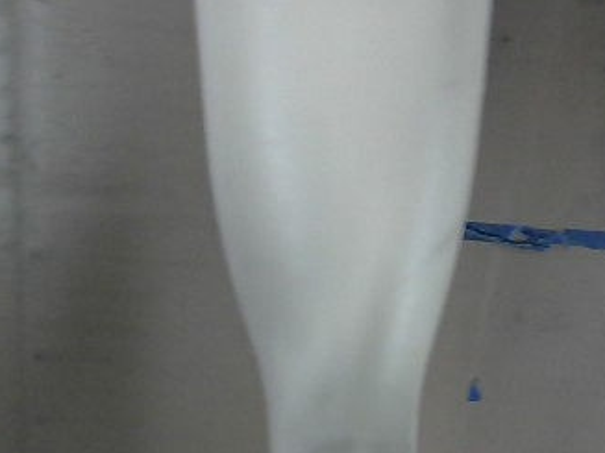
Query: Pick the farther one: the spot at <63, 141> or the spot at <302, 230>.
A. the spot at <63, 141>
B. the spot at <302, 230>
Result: A.
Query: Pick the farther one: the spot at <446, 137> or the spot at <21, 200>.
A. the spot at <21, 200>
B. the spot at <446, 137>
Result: A.
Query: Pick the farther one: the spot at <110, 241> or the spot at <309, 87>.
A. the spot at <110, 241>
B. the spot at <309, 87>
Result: A.
